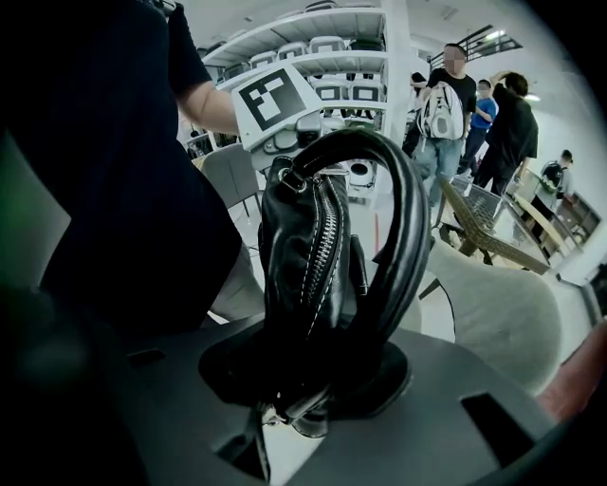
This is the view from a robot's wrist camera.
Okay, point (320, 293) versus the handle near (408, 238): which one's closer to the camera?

the handle near (408, 238)

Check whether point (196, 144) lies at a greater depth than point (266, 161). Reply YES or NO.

YES

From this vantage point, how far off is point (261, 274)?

48.3 inches

